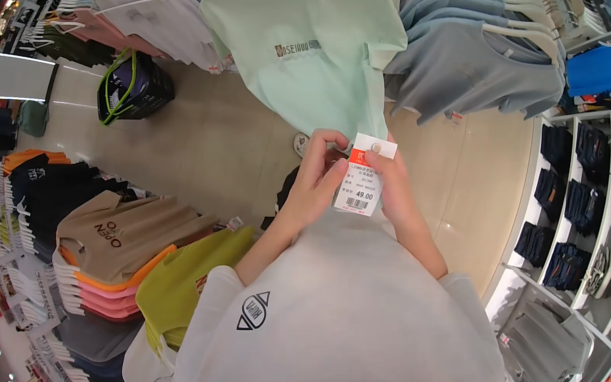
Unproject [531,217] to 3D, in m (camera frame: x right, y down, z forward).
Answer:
(1.512, 0.172, 1.028)

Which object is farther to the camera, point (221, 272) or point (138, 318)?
point (138, 318)

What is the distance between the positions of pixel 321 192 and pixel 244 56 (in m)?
0.443

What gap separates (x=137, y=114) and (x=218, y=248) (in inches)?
45.17

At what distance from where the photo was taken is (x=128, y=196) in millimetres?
1013

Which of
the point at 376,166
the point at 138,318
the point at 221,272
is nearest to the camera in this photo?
the point at 376,166

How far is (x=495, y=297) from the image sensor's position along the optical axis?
45.76 inches

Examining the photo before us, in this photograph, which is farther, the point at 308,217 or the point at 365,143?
the point at 308,217

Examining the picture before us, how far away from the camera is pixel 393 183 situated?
0.746 ft

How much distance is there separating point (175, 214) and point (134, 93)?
780 mm

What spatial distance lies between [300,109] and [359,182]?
0.245 m

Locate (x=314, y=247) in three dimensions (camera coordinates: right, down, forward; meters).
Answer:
(0.012, 0.076, 0.311)

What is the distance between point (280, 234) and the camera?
1.001ft

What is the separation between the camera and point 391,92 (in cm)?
80.7

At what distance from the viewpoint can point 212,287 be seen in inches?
11.50

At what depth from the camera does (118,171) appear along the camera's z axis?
4.587 ft

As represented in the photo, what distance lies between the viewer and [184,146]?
144.9 cm

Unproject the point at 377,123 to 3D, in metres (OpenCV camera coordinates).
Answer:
(0.075, -0.071, 0.234)

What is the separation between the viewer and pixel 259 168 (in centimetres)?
142.9

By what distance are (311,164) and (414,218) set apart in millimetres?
136

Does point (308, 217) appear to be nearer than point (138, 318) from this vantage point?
Yes

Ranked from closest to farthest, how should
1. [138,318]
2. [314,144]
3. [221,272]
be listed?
[314,144] < [221,272] < [138,318]

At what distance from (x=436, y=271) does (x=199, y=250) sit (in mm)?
710
